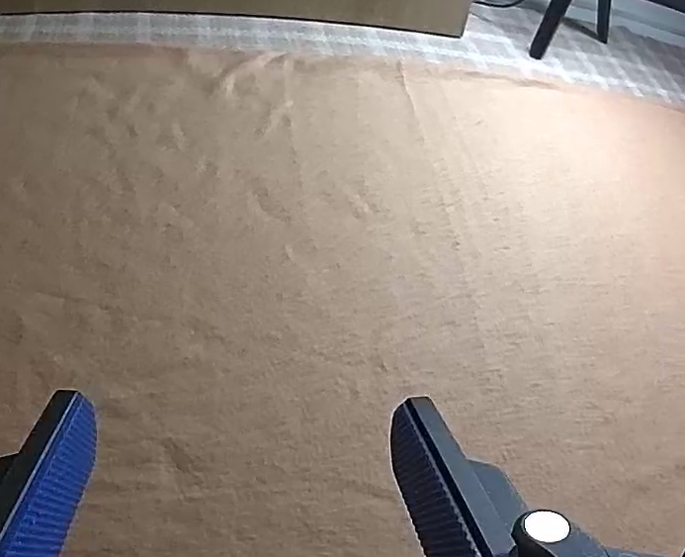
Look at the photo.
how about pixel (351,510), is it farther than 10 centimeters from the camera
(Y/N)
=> Y
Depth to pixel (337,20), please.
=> About 53.6 centimeters
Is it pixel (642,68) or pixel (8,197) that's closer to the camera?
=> Pixel (8,197)
